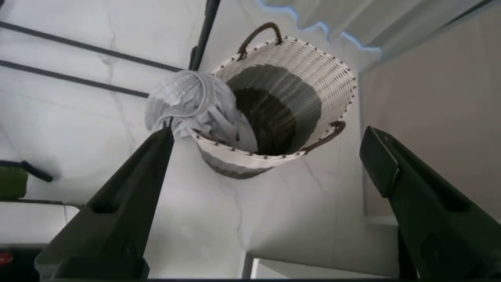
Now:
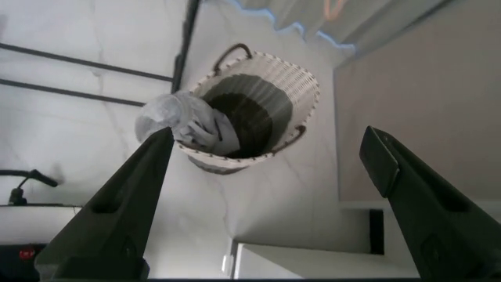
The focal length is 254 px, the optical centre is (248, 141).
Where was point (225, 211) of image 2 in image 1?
[238, 221]
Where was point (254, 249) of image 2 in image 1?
[271, 265]
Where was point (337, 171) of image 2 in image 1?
[361, 182]
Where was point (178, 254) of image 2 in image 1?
[184, 267]
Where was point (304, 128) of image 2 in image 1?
[342, 123]
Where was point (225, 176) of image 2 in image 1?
[240, 181]
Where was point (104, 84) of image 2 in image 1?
[114, 72]
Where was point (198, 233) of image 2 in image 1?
[207, 244]
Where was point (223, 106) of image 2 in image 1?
[241, 103]
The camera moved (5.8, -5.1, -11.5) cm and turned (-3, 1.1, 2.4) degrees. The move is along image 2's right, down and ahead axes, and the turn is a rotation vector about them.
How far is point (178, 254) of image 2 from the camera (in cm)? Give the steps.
In image 1: (184, 267)
Lens distortion: small
Without the rotation = (184, 267) rotated by (3, -1.1, -2.4) degrees = (185, 254)
Disparity in x = 185 − 178 = 7 px, too small to triangulate
Depth by eye ≈ 104.2 cm
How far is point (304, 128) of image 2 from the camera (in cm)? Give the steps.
In image 1: (342, 123)
Lens distortion: small
Without the rotation = (342, 123) rotated by (3, -1.1, -2.4) degrees = (336, 106)
Disparity in x = 336 − 304 = 32 px
Pixels from centre = 336 − 248 = 88 px
Depth = (focal length × move right − pixels from centre × move ahead) ÷ disparity = (254 × 5.8 − 88 × (-11.5)) ÷ 32 = (1473.2 − (-1012)) ÷ 32 = 2485.2 ÷ 32 = 77.7 cm
